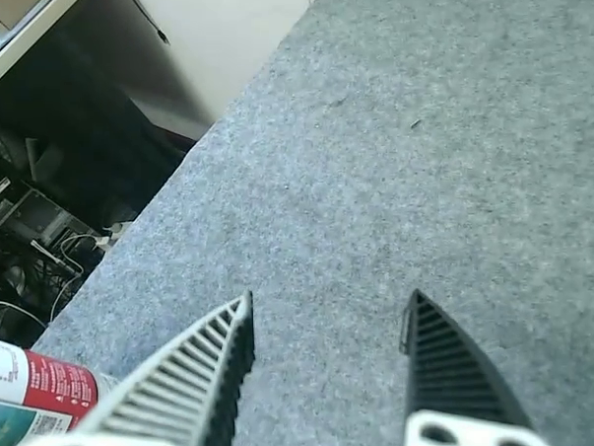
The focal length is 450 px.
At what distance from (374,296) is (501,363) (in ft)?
0.230

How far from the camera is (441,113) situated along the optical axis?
29.9 cm

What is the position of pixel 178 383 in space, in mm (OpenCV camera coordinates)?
(-24, 32, 89)

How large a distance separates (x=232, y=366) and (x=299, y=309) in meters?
0.164

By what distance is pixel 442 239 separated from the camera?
0.837 ft

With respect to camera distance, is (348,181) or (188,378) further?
(348,181)

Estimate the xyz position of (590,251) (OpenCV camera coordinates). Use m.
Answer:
(0.148, 0.014, 0.228)

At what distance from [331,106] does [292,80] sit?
55 mm

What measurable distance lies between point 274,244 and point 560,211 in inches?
6.48

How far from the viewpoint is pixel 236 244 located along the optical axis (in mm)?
303

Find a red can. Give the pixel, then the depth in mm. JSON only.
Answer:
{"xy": [39, 381], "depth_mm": 210}

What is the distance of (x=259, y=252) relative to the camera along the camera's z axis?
29.3cm

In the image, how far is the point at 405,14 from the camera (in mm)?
370

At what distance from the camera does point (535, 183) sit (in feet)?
0.829

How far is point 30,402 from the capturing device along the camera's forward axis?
202mm

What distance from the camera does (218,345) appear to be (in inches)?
4.08

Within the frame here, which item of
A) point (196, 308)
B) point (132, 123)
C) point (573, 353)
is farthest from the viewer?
point (132, 123)

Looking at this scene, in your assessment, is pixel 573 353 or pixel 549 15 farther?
pixel 549 15
